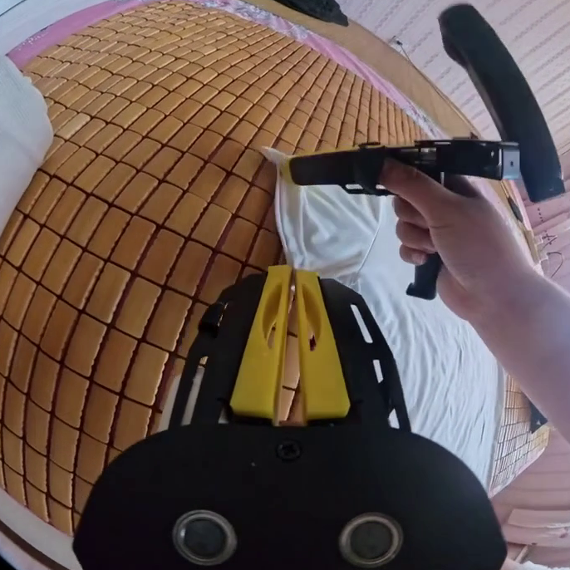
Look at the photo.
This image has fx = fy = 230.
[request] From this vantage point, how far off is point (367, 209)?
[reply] Point (367, 209) has a depth from the camera of 9.9 inches.
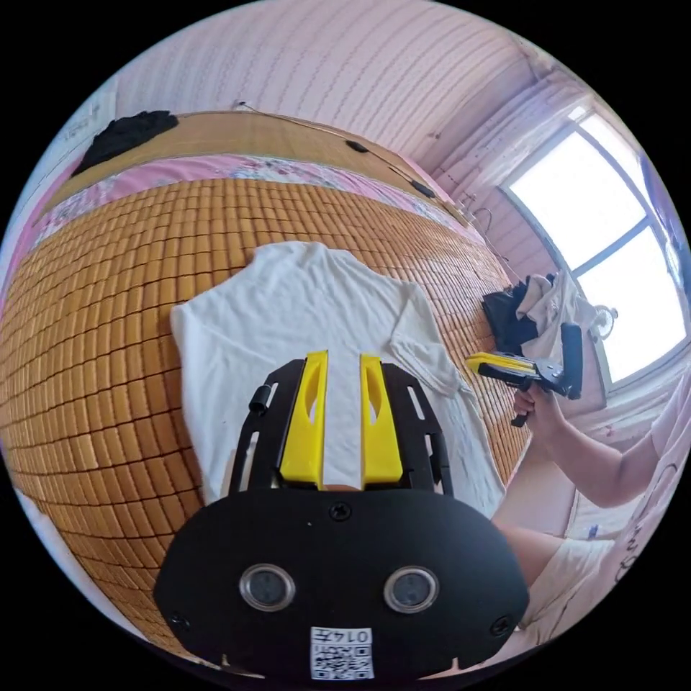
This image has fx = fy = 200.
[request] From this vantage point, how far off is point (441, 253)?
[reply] Point (441, 253) has a depth from the camera of 21.5 inches.
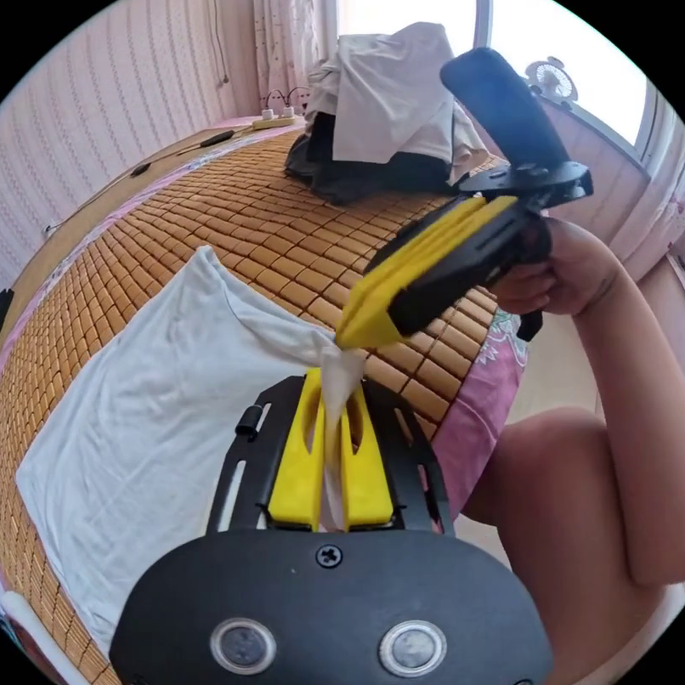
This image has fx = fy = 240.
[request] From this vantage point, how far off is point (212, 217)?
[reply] Point (212, 217) has a depth from the camera of 13.5 inches.
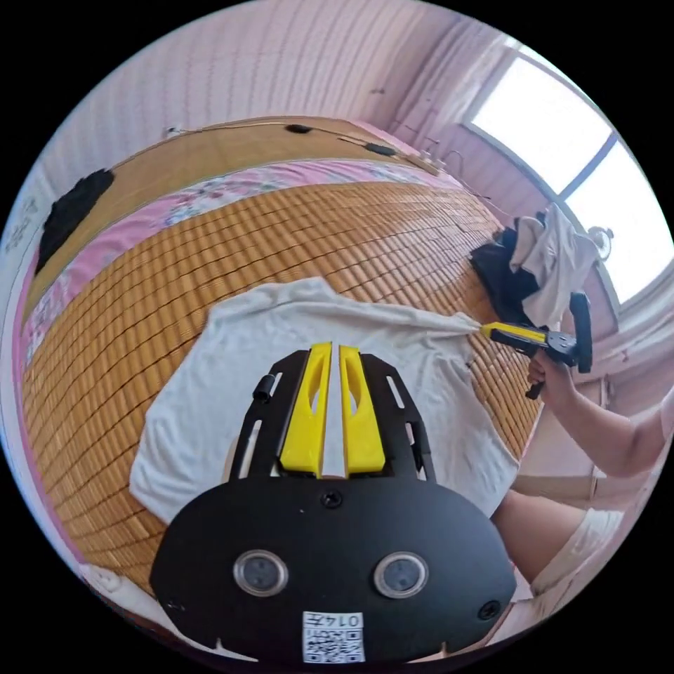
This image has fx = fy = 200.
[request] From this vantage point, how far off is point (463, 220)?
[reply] Point (463, 220) has a depth from the camera of 22.5 inches.
